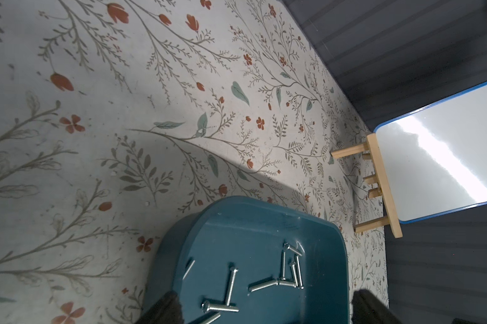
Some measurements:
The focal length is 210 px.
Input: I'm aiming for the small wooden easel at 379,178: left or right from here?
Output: Right
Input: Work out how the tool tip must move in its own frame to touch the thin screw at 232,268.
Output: Left 3.1 centimetres / down 8.1 centimetres / forward 9.0 centimetres
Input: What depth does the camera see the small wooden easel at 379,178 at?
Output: 40.2 centimetres
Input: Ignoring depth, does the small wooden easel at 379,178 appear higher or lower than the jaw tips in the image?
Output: Higher
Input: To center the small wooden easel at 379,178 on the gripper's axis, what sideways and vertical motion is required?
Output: Right 21.9 centimetres / down 8.8 centimetres
